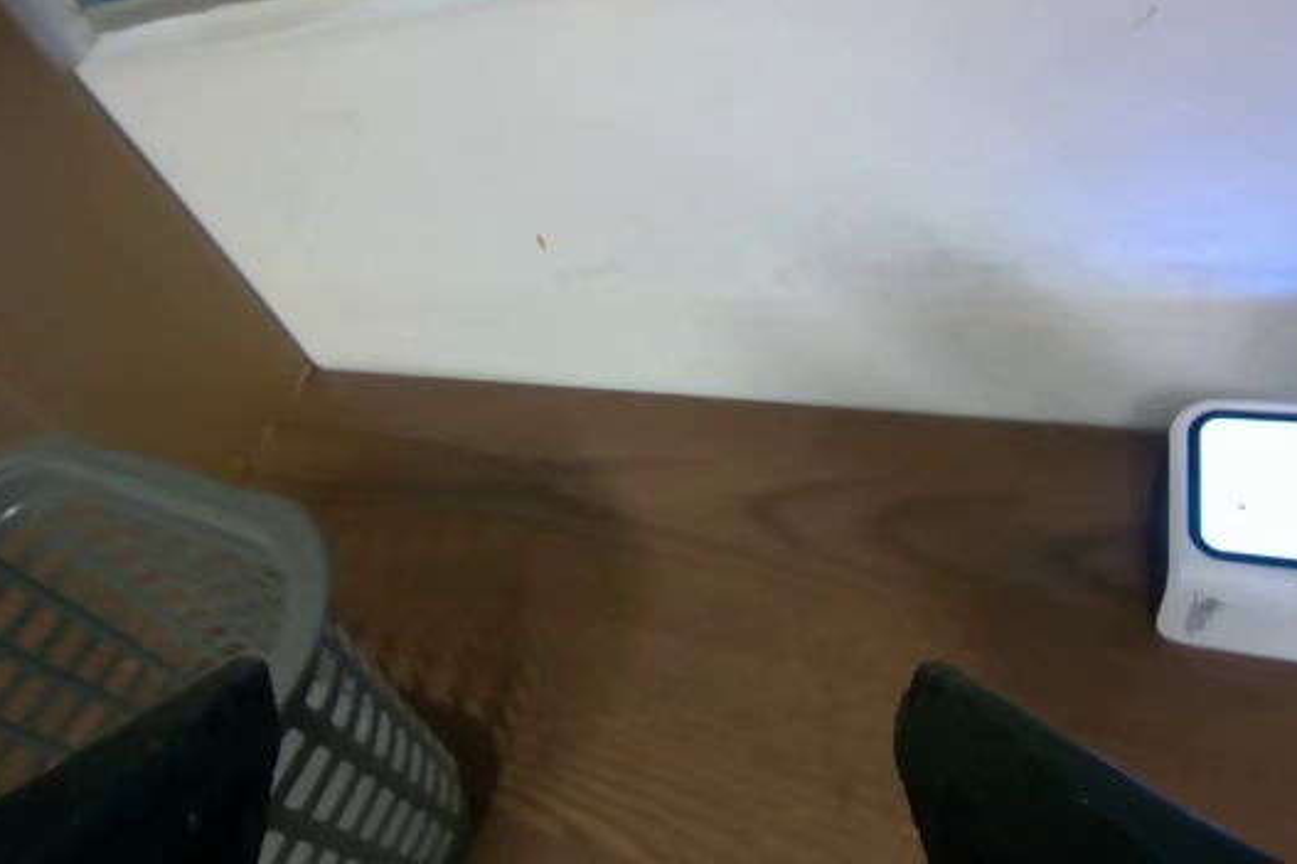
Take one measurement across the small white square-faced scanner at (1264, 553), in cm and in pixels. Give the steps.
Actual size: about 13.8 cm
Edges: (1258, 654), (1275, 403)
Size in pixels = sqrt((1275 - 1258)^2 + (654 - 403)^2) = 252 px
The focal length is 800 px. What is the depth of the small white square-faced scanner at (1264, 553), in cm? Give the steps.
Depth = focal length * actual size / size in pixels = 800 * 13.8 / 252 = 43.8 cm
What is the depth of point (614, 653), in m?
0.567
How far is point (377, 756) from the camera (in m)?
0.385
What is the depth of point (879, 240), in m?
0.501
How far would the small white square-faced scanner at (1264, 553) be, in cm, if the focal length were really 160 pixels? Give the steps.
Depth = focal length * actual size / size in pixels = 160 * 13.8 / 252 = 8.8 cm
